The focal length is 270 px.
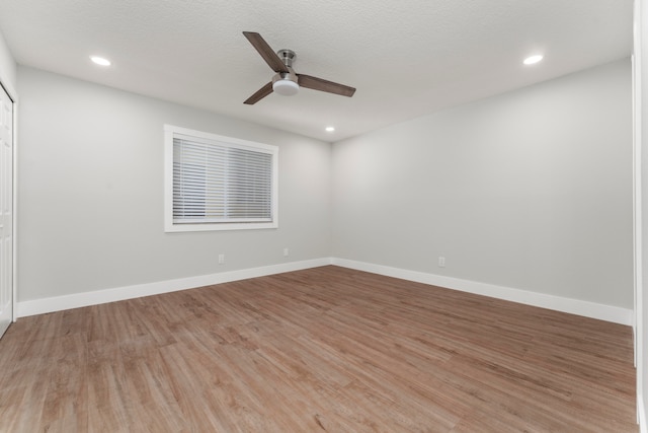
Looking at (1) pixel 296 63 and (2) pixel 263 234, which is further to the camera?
(2) pixel 263 234

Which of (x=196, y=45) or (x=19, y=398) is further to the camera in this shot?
(x=196, y=45)

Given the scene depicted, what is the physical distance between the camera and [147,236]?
3.58m

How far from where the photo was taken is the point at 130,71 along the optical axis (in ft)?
9.55

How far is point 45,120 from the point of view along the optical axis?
2.93m

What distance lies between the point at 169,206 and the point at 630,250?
207 inches

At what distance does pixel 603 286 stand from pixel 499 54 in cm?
254

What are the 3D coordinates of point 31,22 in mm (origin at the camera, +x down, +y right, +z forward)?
(-1548, -2338, 2168)

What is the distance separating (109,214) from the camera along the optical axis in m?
3.31

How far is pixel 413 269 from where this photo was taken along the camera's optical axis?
4359 mm

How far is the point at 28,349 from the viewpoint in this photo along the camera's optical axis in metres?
2.12

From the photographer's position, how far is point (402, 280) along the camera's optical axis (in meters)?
4.40

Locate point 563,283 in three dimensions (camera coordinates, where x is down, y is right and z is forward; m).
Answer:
(0.73, 2.63, 2.98)

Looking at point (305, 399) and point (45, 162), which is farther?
point (45, 162)

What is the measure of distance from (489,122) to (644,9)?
2620 mm

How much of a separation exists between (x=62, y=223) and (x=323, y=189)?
4.01 m

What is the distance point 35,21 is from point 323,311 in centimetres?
355

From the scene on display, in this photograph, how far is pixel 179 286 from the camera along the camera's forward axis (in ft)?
12.4

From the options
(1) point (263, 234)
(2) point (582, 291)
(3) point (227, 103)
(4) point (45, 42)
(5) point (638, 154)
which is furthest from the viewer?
(1) point (263, 234)

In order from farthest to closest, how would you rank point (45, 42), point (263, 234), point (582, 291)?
point (263, 234)
point (582, 291)
point (45, 42)

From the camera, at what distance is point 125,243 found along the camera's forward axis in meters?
3.41

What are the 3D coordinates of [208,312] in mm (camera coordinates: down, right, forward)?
(1040, -1254, 2930)

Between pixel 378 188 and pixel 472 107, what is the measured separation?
187 cm
